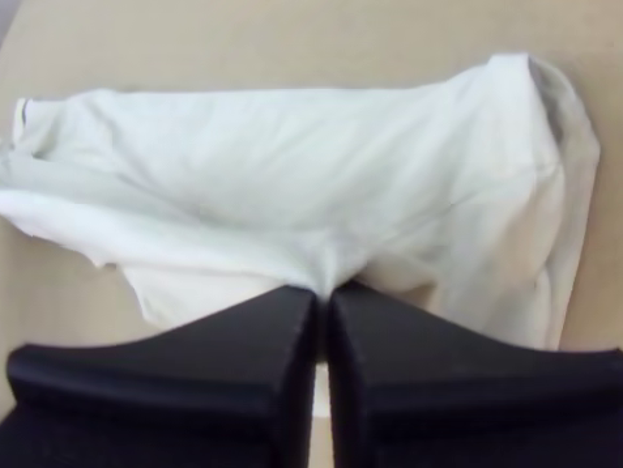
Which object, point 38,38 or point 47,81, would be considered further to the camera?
point 38,38

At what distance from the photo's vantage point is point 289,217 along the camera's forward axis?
0.284 m

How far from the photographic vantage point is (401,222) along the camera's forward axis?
0.779ft

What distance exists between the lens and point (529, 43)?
0.766 ft

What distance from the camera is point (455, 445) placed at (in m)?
0.040

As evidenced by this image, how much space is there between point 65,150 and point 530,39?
41.1 cm

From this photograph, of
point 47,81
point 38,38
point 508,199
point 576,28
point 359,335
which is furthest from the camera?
point 38,38

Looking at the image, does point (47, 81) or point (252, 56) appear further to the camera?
point (47, 81)

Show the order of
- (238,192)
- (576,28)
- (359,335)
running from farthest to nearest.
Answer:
(238,192) → (576,28) → (359,335)

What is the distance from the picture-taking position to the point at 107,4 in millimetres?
440

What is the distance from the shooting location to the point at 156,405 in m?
0.039

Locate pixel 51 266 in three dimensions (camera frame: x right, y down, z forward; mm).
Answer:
(-261, 40, 398)

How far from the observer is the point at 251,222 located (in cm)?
29.6

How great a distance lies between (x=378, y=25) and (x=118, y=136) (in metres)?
0.238

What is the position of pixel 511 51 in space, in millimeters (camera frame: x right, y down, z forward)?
(123, -108, 238)

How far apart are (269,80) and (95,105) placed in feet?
0.609

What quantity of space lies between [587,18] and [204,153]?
284 mm

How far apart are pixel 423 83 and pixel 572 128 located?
0.097 metres

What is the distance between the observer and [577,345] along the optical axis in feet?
0.666

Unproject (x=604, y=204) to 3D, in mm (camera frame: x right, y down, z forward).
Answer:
(158, -11, 206)

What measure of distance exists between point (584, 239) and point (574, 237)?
1.1 centimetres

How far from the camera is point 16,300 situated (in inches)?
16.70

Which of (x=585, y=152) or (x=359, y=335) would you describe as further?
(x=585, y=152)
